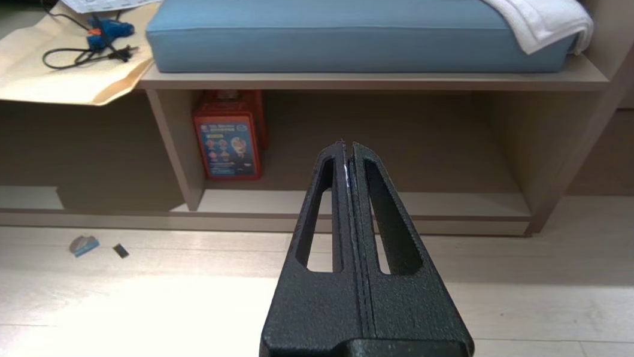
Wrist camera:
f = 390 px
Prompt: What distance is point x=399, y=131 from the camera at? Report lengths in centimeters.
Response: 110.3 centimeters

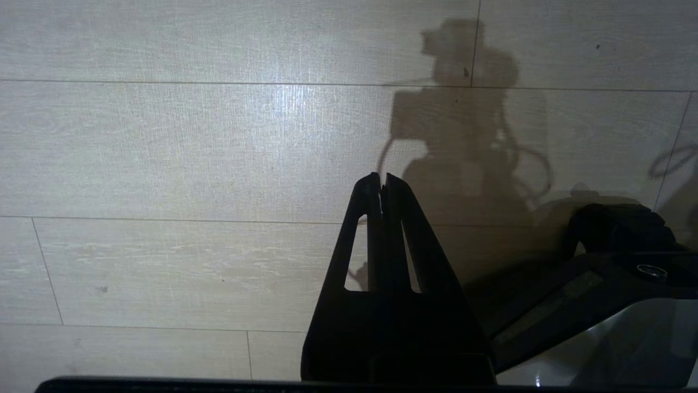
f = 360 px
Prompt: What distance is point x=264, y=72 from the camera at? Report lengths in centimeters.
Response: 46.1 centimeters

